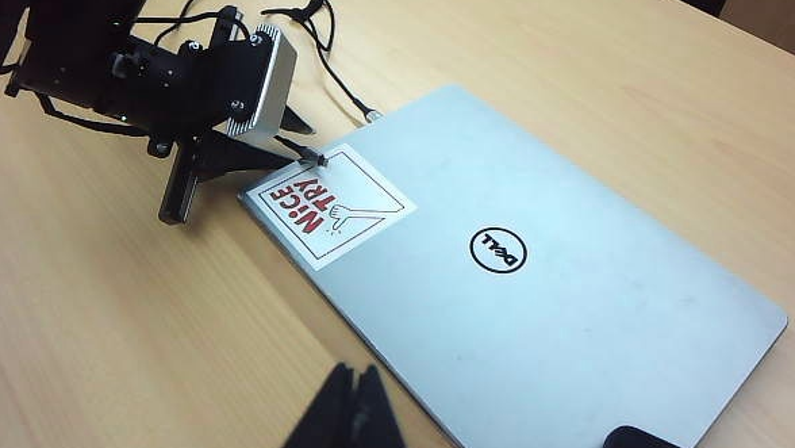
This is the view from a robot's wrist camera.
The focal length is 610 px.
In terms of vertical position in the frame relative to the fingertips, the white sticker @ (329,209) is further up.
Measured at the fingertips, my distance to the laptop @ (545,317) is 32.0 cm.
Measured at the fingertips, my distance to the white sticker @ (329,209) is 35.5 cm.
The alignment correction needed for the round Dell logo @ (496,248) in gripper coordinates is 6.0 cm to the right and 20.2 cm down.
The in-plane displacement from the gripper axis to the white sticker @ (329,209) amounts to 6.0 cm to the left and 18.7 cm down.
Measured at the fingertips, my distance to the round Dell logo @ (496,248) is 34.4 cm.
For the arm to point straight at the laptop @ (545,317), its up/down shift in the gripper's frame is 21.4 cm down.
